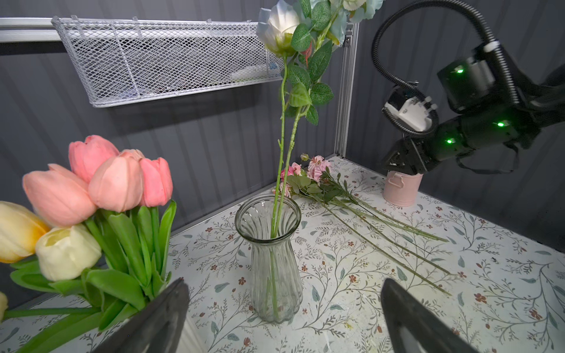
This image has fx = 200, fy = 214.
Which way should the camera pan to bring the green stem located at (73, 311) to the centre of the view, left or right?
Left.
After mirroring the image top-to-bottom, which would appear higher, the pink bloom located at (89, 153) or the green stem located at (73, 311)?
The green stem.
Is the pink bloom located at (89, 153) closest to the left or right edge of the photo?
Left.
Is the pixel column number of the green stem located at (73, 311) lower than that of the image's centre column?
Yes.
